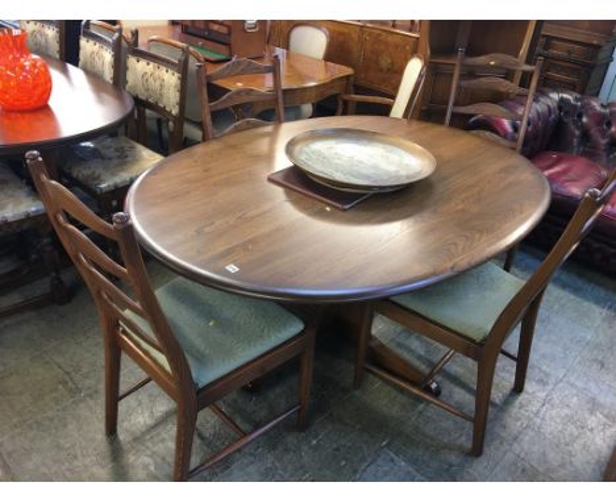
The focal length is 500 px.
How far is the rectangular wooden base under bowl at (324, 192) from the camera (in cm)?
146.4
